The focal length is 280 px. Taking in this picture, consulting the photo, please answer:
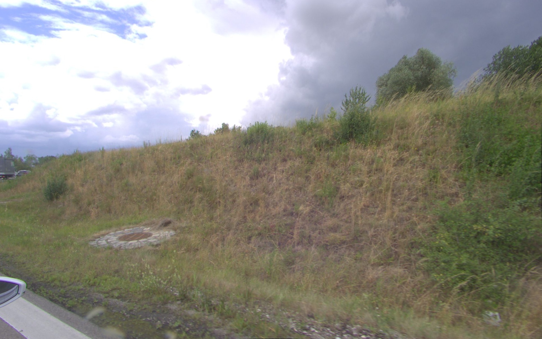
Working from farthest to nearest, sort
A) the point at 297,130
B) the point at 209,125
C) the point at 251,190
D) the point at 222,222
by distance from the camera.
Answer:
the point at 209,125, the point at 297,130, the point at 251,190, the point at 222,222

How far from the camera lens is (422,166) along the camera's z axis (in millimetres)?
6931

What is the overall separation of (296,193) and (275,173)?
1338 mm

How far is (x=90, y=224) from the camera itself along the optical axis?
922cm

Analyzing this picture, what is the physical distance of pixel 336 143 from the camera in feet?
29.9

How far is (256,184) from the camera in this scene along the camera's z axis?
863cm

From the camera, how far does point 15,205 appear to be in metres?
14.1

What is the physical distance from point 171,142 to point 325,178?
1094 centimetres

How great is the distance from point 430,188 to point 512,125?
291cm

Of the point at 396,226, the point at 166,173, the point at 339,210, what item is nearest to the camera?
the point at 396,226

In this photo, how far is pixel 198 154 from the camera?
40.8 ft

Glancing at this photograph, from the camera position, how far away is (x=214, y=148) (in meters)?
12.7

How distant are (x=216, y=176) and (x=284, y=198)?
11.4ft

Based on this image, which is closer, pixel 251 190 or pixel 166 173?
pixel 251 190

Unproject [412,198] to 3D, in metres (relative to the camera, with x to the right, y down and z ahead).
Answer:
(3.17, 0.52, 6.23)

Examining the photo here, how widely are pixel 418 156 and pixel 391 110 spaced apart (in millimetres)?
3571

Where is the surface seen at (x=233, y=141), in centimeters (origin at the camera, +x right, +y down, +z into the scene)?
(-169, -143, 1241)

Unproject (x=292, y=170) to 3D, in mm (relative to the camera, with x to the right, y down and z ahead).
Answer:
(668, -138, 8789)

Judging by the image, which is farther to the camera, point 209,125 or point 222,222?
point 209,125

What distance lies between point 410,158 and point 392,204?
196cm

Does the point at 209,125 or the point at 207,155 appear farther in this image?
the point at 209,125

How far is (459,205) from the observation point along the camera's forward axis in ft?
18.5

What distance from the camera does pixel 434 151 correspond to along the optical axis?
23.9 ft
